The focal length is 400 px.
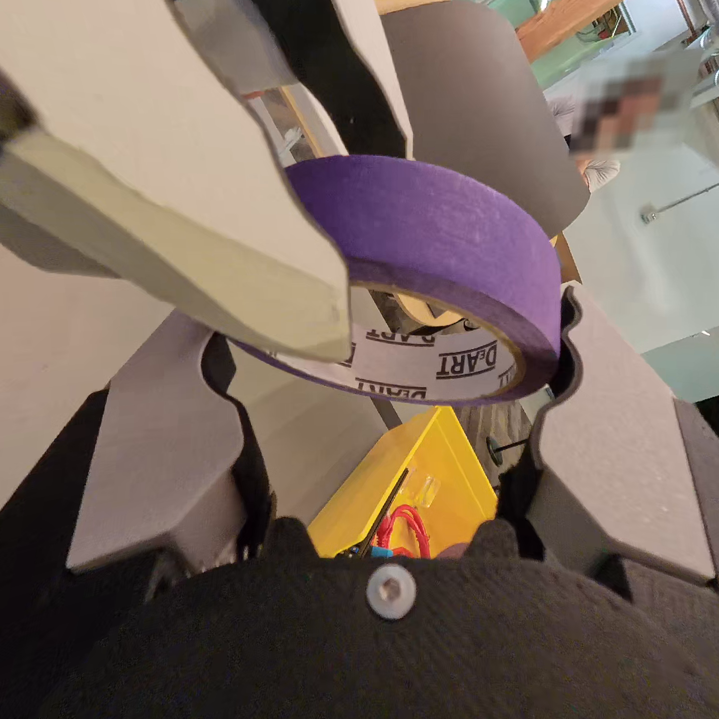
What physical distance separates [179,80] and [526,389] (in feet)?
0.33

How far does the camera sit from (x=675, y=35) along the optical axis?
2.73 m

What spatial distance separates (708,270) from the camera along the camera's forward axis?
12.305 ft

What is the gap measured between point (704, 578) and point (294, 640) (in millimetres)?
55

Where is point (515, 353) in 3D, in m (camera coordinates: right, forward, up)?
(0.036, 0.090, 0.002)

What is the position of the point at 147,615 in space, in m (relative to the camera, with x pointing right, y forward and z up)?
(-0.024, 0.053, -0.029)

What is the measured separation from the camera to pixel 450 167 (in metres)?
0.40

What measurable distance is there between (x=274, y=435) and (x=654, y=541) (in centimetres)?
36.6

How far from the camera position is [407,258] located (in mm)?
69

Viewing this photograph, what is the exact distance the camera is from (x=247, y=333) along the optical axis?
0.211 ft

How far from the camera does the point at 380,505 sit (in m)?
0.32

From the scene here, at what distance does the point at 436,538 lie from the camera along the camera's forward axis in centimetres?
57.7

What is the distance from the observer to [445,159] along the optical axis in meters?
0.39

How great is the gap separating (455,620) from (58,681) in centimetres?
4.5

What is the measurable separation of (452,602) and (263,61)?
0.367 ft

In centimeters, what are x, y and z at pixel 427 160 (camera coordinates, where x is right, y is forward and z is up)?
(7.1, 38.4, 20.4)

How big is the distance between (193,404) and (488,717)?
2.63 inches

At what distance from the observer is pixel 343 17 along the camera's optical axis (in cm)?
7.3
